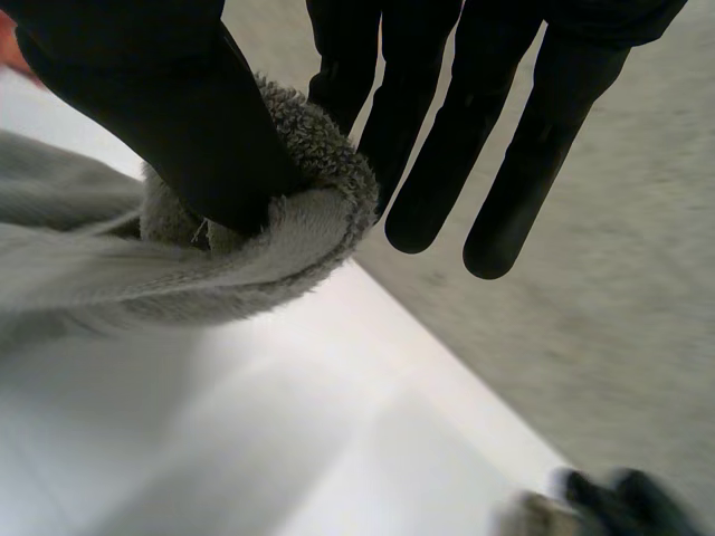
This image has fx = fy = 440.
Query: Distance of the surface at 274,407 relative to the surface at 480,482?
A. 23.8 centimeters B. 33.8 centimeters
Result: A. 23.8 centimeters
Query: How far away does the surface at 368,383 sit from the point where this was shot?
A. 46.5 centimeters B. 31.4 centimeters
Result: A. 46.5 centimeters
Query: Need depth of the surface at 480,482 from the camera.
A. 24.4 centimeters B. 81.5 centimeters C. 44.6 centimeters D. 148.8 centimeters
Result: C. 44.6 centimeters
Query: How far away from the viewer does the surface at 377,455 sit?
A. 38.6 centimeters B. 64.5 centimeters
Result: A. 38.6 centimeters
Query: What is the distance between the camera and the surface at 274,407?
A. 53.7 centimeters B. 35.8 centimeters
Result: B. 35.8 centimeters
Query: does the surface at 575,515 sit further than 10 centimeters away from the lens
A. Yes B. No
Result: A. Yes
